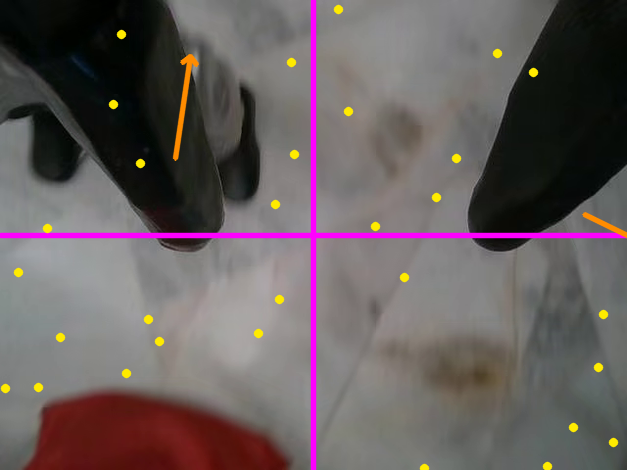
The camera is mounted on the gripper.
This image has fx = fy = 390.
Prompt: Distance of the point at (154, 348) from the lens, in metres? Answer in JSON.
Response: {"value_m": 0.615}

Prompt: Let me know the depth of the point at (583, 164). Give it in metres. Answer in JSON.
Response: {"value_m": 0.065}

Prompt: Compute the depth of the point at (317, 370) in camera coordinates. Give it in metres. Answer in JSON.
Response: {"value_m": 0.629}

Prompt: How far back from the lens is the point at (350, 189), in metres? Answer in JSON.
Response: {"value_m": 0.624}

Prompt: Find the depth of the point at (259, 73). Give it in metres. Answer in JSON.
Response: {"value_m": 0.614}

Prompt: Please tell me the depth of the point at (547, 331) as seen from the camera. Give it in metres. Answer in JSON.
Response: {"value_m": 0.653}

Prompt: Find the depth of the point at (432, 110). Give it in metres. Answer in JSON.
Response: {"value_m": 0.630}

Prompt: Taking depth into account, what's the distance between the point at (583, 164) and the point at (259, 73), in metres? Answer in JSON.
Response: {"value_m": 0.620}

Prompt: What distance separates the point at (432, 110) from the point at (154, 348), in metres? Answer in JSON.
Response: {"value_m": 0.595}

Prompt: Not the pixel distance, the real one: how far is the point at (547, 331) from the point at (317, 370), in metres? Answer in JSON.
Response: {"value_m": 0.397}

